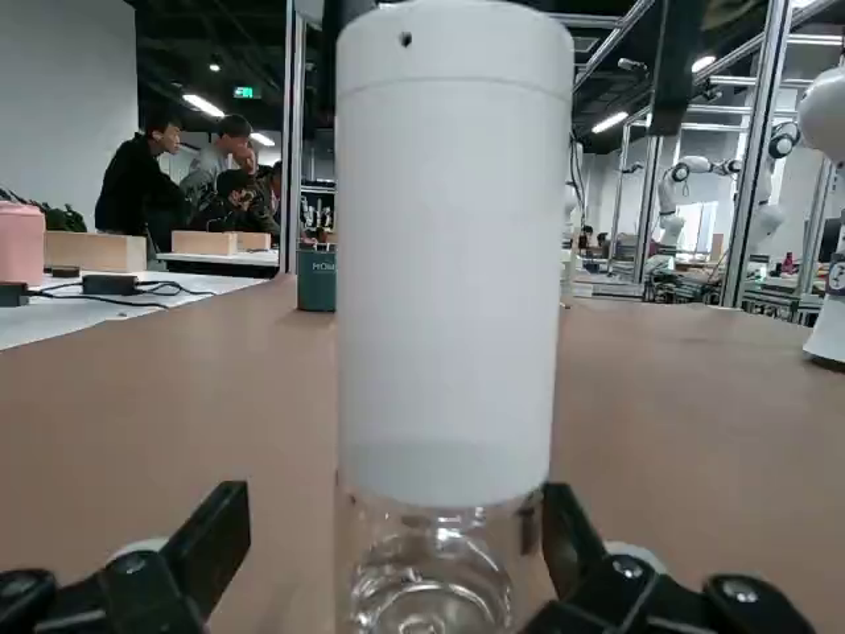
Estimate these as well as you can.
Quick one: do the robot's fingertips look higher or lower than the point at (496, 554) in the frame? The robot's fingertips are higher in the frame.
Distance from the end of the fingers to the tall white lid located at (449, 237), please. 3.3 in away.
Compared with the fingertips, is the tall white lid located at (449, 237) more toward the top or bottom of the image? The tall white lid located at (449, 237) is nearer the top of the image than the fingertips.
